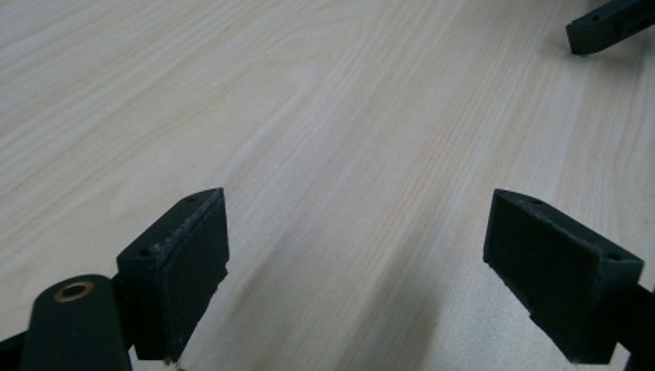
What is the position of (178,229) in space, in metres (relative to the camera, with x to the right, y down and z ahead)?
(-0.032, 0.009, 0.072)

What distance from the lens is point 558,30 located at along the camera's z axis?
0.669 ft

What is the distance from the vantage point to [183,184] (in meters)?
0.135

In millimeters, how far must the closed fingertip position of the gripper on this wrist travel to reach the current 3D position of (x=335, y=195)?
24

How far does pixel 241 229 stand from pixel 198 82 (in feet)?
0.269

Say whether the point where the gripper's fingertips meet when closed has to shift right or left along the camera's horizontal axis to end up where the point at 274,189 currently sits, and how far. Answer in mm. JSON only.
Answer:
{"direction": "left", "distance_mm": 31}

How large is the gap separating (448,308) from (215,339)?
0.261 ft

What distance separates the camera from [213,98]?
6.26 inches

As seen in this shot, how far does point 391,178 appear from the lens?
0.468 feet

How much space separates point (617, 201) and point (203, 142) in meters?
0.180

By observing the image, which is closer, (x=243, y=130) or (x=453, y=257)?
(x=453, y=257)

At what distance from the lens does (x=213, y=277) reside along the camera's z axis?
3.35 inches

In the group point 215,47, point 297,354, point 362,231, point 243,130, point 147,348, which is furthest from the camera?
point 215,47

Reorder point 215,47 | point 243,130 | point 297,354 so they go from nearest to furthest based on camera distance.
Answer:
point 297,354, point 243,130, point 215,47

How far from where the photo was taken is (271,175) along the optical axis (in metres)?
0.140

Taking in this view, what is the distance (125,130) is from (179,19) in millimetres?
81

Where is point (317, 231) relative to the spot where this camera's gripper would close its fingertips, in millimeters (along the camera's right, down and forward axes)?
(-13, 10, 15)

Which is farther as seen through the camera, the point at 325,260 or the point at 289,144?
the point at 289,144

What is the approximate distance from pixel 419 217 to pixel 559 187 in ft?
0.219

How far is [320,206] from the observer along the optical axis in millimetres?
134

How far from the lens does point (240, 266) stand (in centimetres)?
12.0

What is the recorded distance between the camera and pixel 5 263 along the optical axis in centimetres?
11.6

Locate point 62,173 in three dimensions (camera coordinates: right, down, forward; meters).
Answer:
(-0.107, -0.005, 0.135)

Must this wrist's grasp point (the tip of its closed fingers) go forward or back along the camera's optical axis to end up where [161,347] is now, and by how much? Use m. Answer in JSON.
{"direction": "back", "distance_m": 0.048}

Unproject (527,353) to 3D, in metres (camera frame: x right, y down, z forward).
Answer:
(0.067, 0.056, 0.111)

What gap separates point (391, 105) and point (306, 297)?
0.324ft

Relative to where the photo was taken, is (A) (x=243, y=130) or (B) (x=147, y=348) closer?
(B) (x=147, y=348)
